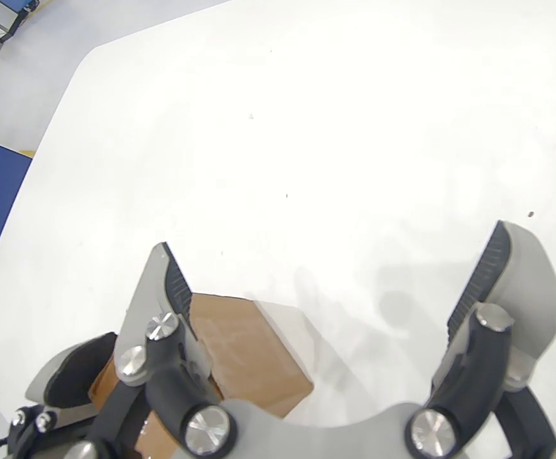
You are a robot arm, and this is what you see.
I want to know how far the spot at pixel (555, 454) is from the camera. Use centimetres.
5.7 cm
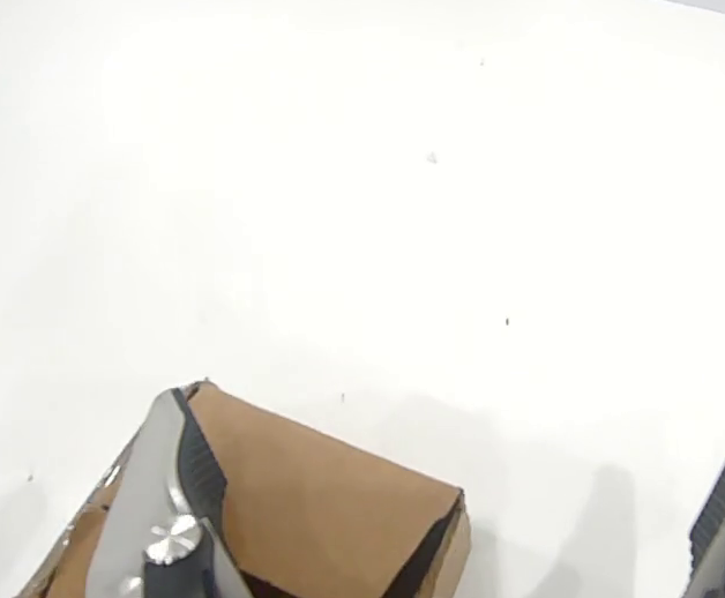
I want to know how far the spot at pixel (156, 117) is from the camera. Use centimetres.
35.0 cm
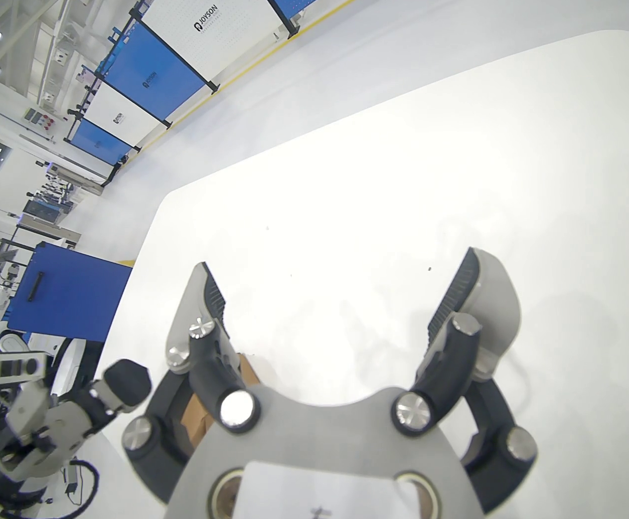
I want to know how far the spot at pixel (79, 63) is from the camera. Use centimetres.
350.4 cm
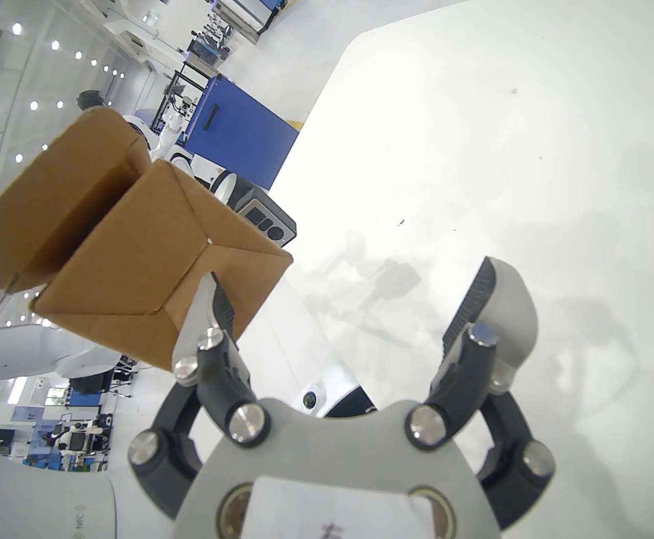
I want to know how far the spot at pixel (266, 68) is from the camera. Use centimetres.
399.3 cm
